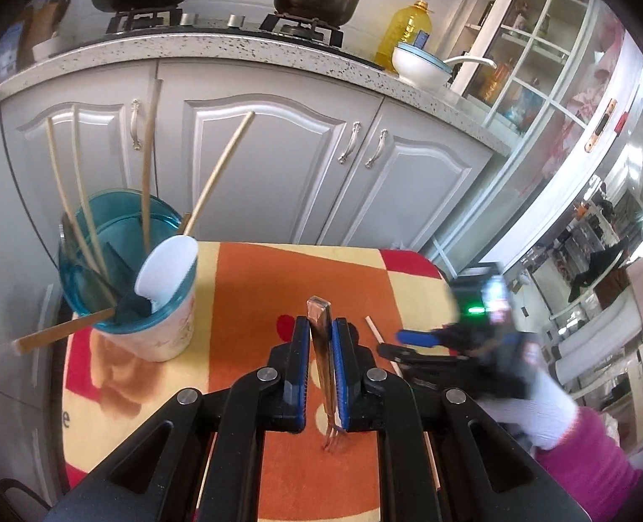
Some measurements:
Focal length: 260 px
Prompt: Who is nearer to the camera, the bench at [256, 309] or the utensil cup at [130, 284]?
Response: The utensil cup.

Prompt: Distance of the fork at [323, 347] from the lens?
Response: Around 4.8 in.

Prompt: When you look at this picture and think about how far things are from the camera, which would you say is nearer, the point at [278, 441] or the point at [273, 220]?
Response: The point at [278, 441].

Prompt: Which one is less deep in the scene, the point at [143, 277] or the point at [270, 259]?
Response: The point at [143, 277].

